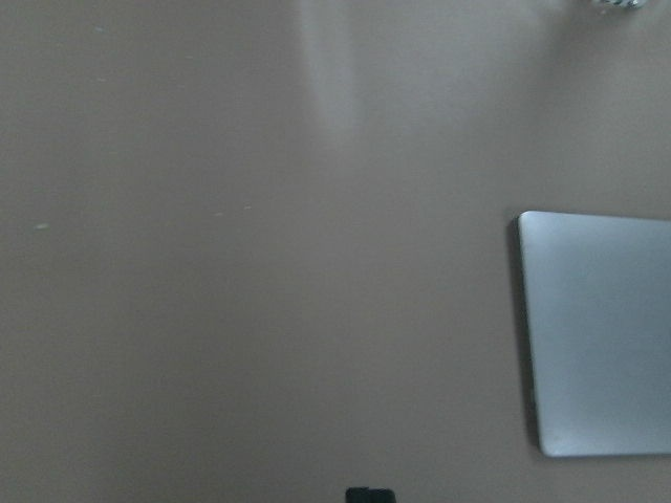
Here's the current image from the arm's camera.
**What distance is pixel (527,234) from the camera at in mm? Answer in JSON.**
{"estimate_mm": 441}

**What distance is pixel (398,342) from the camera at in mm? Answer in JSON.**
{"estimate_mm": 409}

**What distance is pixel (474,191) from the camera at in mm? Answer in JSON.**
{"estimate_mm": 447}

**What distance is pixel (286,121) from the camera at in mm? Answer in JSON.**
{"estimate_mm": 431}

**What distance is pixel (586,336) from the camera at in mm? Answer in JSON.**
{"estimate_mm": 429}

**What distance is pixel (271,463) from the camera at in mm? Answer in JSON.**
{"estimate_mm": 374}

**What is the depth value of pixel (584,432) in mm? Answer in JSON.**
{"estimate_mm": 411}

